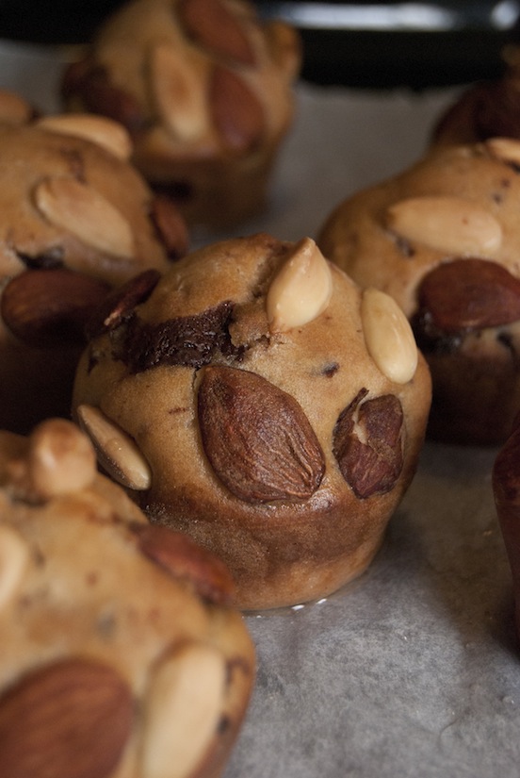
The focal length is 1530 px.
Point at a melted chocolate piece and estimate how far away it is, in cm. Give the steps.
Location: (178, 339)
Endpoints: (122, 355), (227, 328)
Span in pixels = √((227 - 122)² + (355 - 328)²) = 108 px
Actual span ≈ 1.5 cm
Distance from the camera = focal length · actual span / span in pixels = 1530 · 1.5 / 108 = 21.2 cm
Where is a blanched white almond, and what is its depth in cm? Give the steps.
Location: (446, 224)
Endpoints: (386, 212), (501, 237)
Span in pixels = √((501 - 386)² + (237 - 212)²) = 118 px
Actual span ≈ 1.8 cm
Distance from the camera = focal length · actual span / span in pixels = 1530 · 1.8 / 118 = 23.3 cm
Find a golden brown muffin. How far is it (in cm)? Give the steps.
Location: (260, 412)
Endpoints: (161, 279), (370, 559)
Span in pixels = √((370 - 161)² + (559 - 279)²) = 349 px
Actual span ≈ 4.8 cm
Distance from the camera = focal length · actual span / span in pixels = 1530 · 4.8 / 349 = 21.0 cm
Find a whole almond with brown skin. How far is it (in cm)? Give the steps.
Location: (257, 437)
Endpoints: (203, 370), (306, 498)
Span in pixels = √((306 - 203)² + (498 - 370)²) = 164 px
Actual span ≈ 2.2 cm
Distance from the camera = focal length · actual span / span in pixels = 1530 · 2.2 / 164 = 20.5 cm
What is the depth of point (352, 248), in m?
0.248
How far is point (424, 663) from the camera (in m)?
0.214
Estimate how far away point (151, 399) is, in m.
0.210
